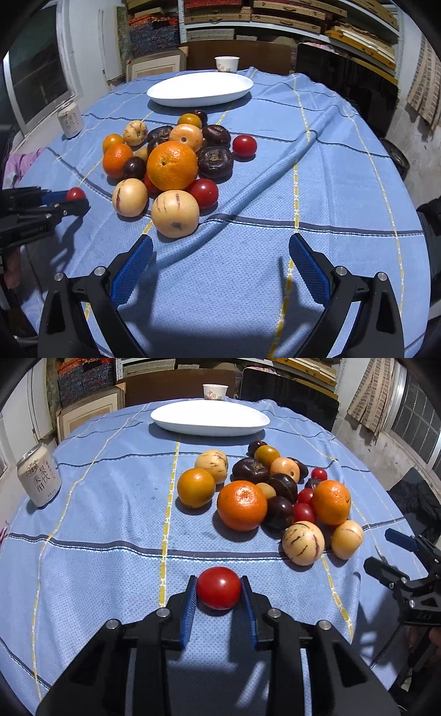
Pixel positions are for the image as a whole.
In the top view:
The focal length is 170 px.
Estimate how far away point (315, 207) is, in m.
0.165
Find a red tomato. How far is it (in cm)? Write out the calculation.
Position in the image: (244, 146)
Edges: (232, 146), (257, 146)
Size in the image = 257 - 232 = 25 px
Physical size ≈ 3.1 cm
Distance = focal length * physical size / size in the image = 170 * 3.1 / 25 = 21.1 cm
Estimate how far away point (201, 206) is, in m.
0.154
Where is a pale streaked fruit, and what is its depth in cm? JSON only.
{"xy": [175, 214], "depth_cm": 12.4}
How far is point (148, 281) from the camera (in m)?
0.119
